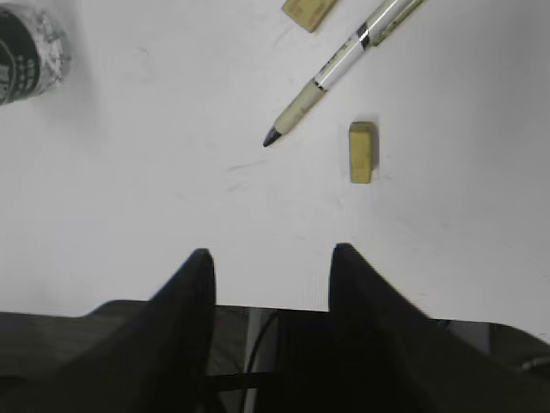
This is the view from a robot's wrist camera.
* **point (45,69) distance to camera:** 26.2 cm.
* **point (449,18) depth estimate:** 21.3 cm.
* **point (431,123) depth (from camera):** 23.7 cm.
